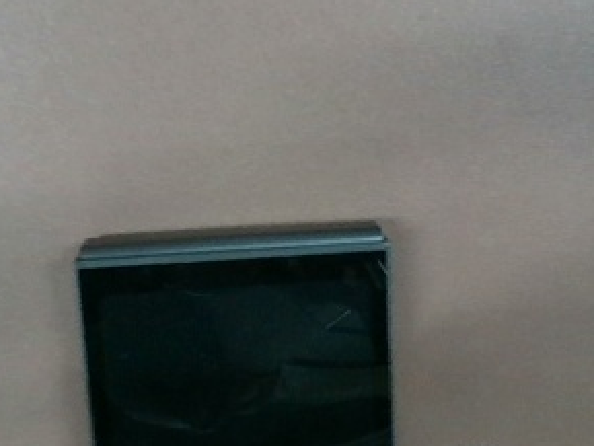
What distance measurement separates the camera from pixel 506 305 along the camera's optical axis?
20.4 cm

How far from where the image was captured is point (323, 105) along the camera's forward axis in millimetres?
191

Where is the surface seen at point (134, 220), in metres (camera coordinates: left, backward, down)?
(0.040, -0.193, -0.001)

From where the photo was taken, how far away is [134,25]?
18.3 cm

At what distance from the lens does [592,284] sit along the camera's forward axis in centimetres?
20.4

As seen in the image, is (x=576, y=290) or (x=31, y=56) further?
(x=576, y=290)

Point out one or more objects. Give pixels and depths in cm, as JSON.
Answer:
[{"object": "squarish phone", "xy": [239, 403], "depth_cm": 18.9}]

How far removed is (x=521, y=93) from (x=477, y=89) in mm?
11

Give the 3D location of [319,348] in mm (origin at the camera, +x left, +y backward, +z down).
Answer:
(-5, -188, 29)

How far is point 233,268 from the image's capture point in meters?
0.182

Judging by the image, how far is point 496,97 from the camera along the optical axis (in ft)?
0.633

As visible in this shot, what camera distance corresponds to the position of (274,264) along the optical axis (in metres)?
0.182

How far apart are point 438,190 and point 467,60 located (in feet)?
0.105

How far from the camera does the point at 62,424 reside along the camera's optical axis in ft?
0.663

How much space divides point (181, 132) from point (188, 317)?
0.143 feet

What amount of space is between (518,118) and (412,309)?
0.178ft
